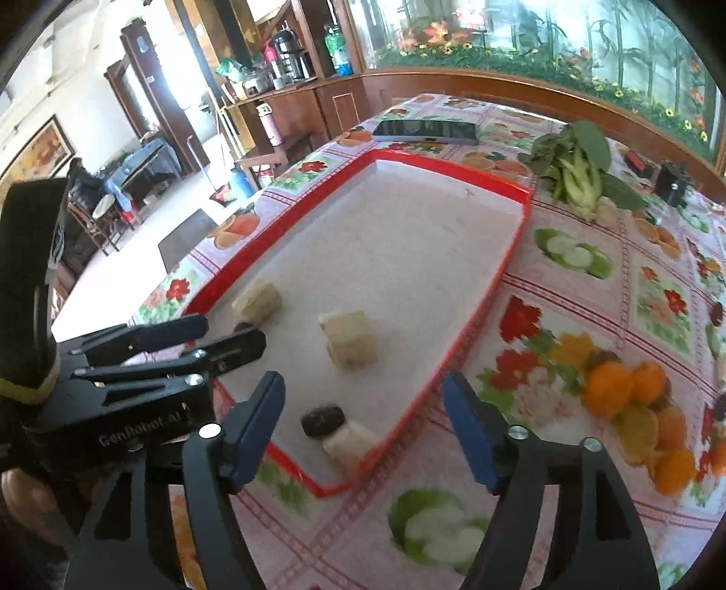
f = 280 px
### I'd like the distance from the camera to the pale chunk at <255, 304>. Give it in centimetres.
I'd estimate 21.0 cm.

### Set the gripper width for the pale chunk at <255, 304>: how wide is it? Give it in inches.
Something like 1.5 in.

